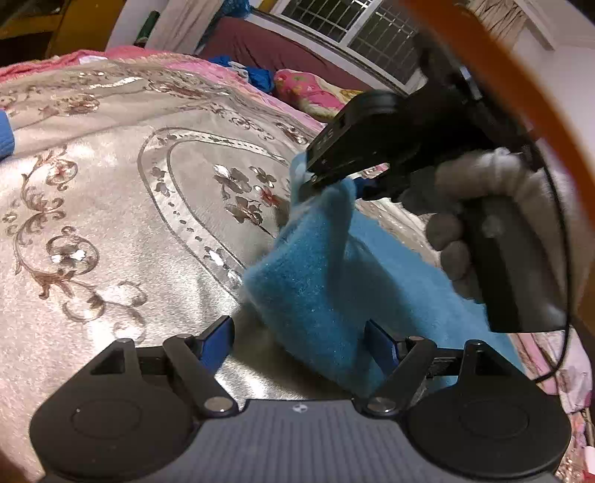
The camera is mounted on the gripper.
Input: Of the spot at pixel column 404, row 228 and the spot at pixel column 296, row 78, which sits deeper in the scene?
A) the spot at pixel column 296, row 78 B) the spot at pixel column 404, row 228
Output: A
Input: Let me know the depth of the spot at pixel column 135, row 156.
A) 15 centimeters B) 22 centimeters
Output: B
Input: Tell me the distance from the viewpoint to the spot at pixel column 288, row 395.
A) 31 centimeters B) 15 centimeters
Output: B
